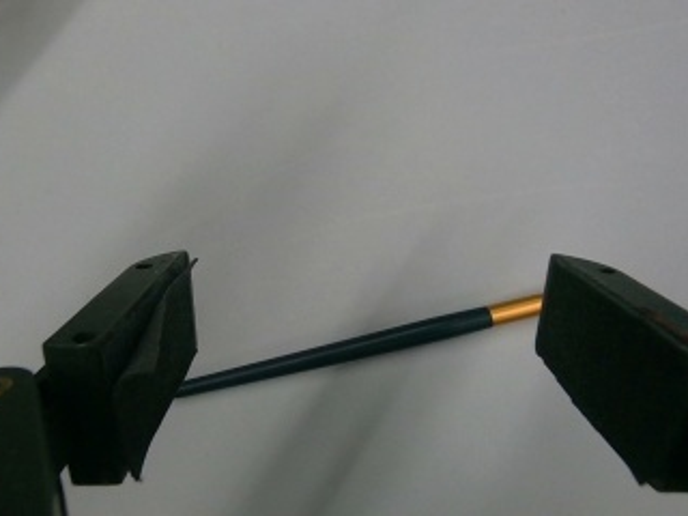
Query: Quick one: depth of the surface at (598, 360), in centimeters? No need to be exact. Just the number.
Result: 8
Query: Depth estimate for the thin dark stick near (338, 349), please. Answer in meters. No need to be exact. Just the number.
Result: 0.16
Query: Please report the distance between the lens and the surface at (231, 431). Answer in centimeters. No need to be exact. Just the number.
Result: 15
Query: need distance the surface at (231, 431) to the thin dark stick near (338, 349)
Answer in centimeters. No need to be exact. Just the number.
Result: 4
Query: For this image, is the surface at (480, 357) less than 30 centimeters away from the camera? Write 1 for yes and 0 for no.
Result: 1
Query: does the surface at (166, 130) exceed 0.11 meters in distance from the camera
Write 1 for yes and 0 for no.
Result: 1
